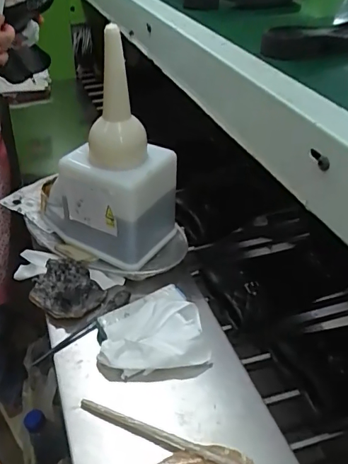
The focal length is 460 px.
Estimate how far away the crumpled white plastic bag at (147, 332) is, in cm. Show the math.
Edges: (97, 357), (202, 326)
Physical span ≈ 15.3 cm
Span in pixels = √((202 − 97)² + (357 − 326)²) = 109 px
Depth = focal length × physical span / span in pixels = 460 × 15.3 / 109 = 64.6 cm
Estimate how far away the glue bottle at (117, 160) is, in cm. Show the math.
Edges: (119, 30), (54, 225)
Physical span ≈ 32.8 cm
Span in pixels = √((119 − 54)² + (225 − 30)²) = 206 px
Depth = focal length × physical span / span in pixels = 460 × 32.8 / 206 = 73.2 cm
